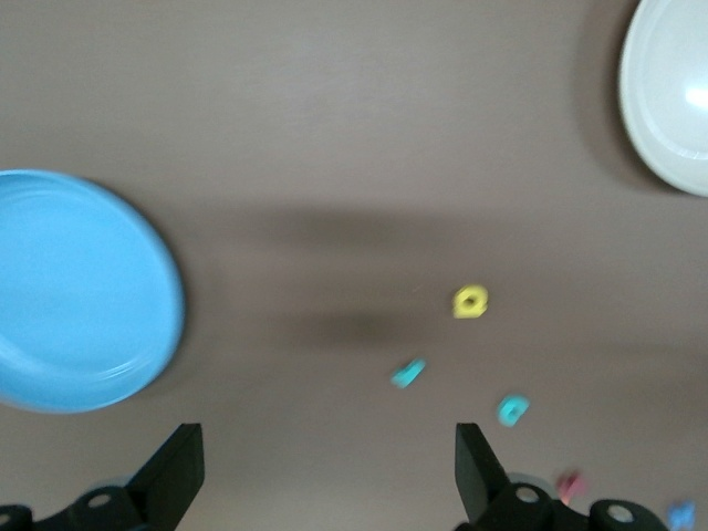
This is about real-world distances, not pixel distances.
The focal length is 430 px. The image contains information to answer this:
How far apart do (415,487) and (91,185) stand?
0.402 metres

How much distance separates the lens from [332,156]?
33.7cm

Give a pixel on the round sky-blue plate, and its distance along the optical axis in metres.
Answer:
[77, 290], 0.352 metres

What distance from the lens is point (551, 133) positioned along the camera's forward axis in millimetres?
340

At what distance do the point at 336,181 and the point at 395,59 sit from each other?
0.101m

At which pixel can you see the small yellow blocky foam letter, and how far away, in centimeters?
(470, 302), 37.8 centimeters

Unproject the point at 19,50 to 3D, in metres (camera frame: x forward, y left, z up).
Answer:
(0.306, 0.242, 0.158)

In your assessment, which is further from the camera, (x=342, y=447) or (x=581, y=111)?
(x=342, y=447)

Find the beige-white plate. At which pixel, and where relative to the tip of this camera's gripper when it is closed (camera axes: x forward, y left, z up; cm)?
(669, 93), offset (16.1, -25.0, 19.8)

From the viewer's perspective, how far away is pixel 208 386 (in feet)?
1.278

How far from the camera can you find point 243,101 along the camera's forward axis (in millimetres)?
322

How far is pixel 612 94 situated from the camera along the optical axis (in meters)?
0.334

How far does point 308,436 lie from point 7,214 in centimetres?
31.3

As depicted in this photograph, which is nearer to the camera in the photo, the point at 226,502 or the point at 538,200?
the point at 538,200

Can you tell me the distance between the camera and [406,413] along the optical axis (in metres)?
0.408

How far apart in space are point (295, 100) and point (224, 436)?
1.013ft

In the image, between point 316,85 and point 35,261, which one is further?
point 35,261

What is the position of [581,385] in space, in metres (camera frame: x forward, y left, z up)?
(0.409, -0.215, -0.111)

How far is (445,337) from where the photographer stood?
388mm

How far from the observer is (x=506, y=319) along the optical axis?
0.386 metres
